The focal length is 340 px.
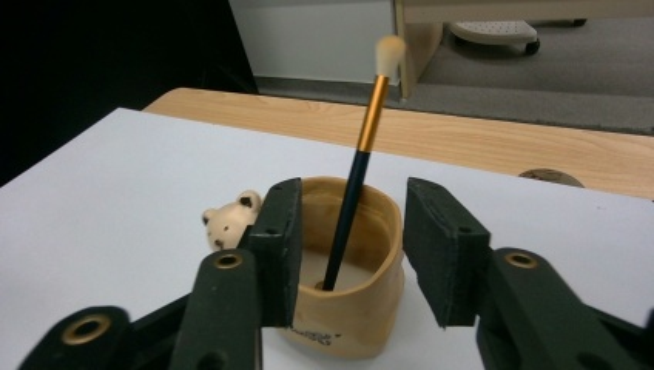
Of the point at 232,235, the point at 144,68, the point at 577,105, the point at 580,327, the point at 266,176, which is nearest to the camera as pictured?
the point at 580,327

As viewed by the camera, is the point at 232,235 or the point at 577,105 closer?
the point at 232,235

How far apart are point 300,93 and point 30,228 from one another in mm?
1389

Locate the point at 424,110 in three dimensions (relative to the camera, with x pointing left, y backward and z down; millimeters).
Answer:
(-410, -1390, -309)

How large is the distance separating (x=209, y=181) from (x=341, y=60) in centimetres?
126.8

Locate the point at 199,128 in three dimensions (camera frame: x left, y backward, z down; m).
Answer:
(0.151, -0.400, -0.067)

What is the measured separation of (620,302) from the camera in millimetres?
176

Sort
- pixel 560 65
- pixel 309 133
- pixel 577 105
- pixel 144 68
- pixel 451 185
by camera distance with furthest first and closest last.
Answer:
1. pixel 560 65
2. pixel 577 105
3. pixel 144 68
4. pixel 309 133
5. pixel 451 185

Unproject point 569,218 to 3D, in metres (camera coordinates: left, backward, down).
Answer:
(-0.159, -0.217, 0.022)

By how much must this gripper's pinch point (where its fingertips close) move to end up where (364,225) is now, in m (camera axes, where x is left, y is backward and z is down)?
(-0.012, -0.068, 0.015)

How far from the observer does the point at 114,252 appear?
0.923 ft

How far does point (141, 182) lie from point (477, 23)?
1726 millimetres

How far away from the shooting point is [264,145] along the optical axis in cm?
34.8

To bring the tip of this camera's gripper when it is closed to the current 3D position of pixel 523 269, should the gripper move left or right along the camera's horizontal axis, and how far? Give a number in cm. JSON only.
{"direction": "right", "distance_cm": 2.9}

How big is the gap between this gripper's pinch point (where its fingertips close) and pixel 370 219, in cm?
6.5

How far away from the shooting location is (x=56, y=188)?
37.2cm

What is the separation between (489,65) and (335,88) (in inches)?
28.20

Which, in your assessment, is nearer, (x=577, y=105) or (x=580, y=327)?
(x=580, y=327)

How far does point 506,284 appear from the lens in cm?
6.1

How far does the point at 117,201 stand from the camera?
0.331m

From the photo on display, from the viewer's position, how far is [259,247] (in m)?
0.075

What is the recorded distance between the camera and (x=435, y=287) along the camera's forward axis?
8.3cm

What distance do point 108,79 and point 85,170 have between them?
0.819 metres

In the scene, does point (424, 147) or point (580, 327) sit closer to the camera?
point (580, 327)

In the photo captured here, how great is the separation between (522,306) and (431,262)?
31 mm

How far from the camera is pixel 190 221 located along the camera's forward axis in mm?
289

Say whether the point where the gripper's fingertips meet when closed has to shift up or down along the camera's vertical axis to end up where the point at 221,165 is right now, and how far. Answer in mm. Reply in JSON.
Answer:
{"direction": "up", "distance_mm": 26}
